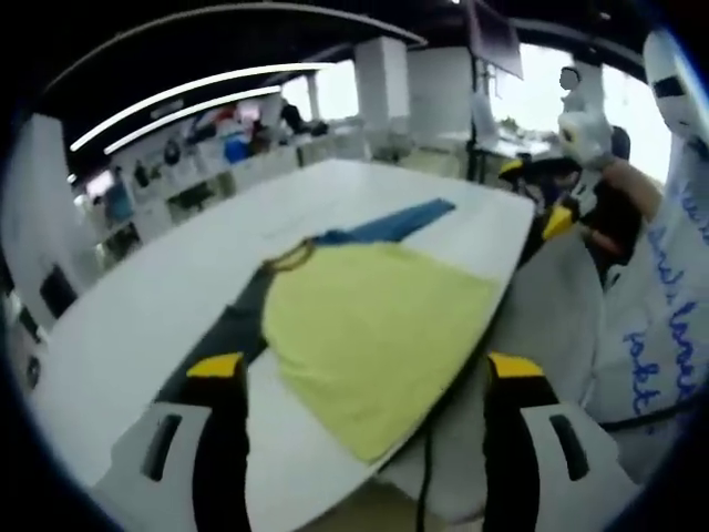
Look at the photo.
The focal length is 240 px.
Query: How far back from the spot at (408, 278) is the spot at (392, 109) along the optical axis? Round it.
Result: 3.4 m.
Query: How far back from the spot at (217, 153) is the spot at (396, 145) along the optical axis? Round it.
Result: 1.6 m.
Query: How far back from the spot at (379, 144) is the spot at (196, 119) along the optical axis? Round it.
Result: 0.6 m.
